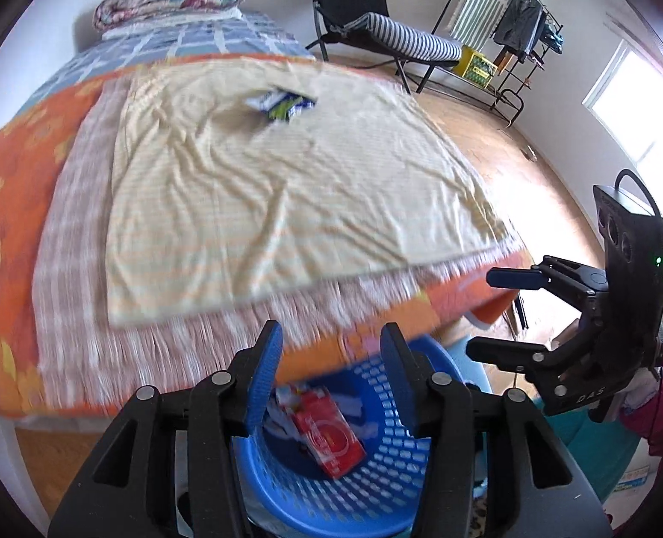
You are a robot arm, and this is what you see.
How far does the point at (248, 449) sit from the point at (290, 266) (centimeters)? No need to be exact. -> 16 cm
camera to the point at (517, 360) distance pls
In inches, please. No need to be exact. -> 5 in
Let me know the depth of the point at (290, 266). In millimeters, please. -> 207 mm
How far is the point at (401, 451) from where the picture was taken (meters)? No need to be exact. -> 0.31 m
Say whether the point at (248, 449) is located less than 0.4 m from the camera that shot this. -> Yes
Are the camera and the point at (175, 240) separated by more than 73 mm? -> Yes
